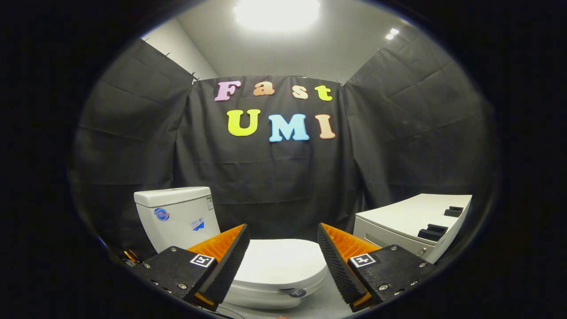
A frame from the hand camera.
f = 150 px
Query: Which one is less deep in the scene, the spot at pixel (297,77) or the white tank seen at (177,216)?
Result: white tank seen at (177,216)
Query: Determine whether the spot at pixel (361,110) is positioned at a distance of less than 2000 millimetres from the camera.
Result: Yes
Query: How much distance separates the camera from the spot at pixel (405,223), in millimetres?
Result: 281
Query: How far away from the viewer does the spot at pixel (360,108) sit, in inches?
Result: 42.5
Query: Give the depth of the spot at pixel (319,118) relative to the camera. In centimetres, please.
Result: 121.3
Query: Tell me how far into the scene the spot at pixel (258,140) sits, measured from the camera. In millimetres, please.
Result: 1091
